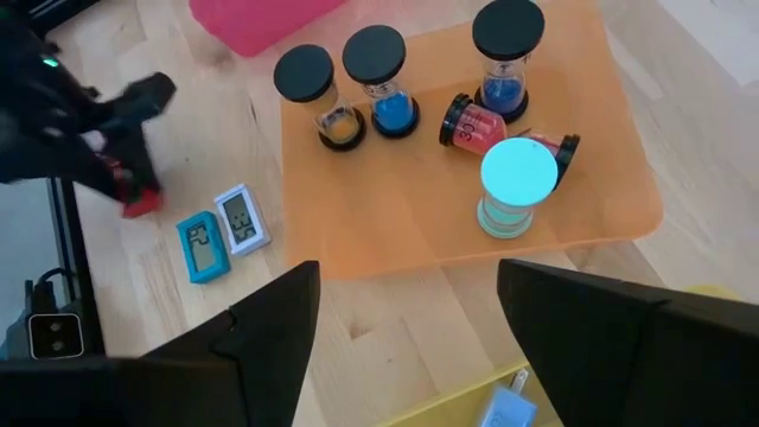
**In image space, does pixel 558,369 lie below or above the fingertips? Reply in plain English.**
In the image, pixel 558,369 is below the fingertips.

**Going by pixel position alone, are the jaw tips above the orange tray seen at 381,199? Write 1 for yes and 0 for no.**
0.

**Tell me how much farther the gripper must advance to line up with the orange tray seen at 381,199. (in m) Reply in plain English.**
Projected onto the approach axis, the distance from the fingertips to the orange tray seen at 381,199 comes to 0.236 metres.

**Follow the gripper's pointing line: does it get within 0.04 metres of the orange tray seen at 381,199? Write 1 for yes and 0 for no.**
0

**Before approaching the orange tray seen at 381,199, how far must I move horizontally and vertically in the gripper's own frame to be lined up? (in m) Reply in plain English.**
To line the gripper up with the orange tray seen at 381,199 in its own frame, it should move 0.007 metres to the left and 0.058 metres down.

